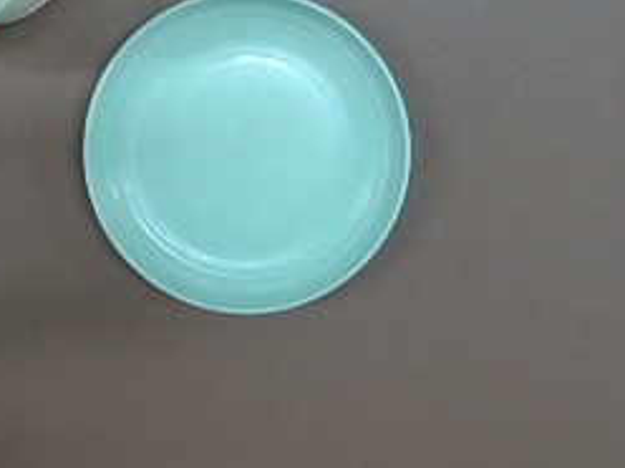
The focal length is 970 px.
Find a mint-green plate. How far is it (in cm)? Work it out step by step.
Location: (250, 127)
Edge pixels: (84, 152), (409, 152)
Size in the image = 409 − 84 = 325 px
Real size ≈ 19.8 cm
Depth = focal length × real size ÷ size in the image = 970 × 19.8 ÷ 325 = 59.1 cm
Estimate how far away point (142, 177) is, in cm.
60.3
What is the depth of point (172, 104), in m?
0.593
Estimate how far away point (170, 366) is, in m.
0.644
